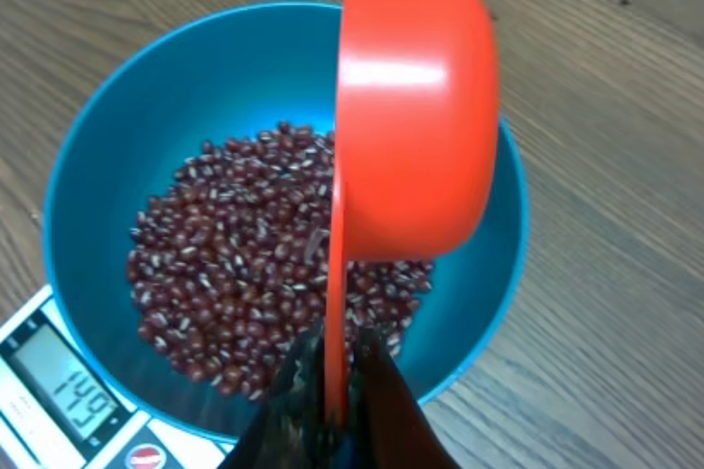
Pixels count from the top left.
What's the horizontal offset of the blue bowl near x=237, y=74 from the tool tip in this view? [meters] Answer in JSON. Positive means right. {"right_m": -0.053}
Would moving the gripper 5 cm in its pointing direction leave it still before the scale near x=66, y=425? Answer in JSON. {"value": true}
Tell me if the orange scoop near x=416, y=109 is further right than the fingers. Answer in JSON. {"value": true}
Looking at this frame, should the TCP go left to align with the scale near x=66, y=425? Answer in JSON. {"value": true}
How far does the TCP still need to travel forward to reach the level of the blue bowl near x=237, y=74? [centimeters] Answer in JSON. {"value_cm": 17.3}
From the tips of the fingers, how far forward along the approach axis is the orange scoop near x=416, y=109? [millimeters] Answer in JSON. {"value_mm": 17}
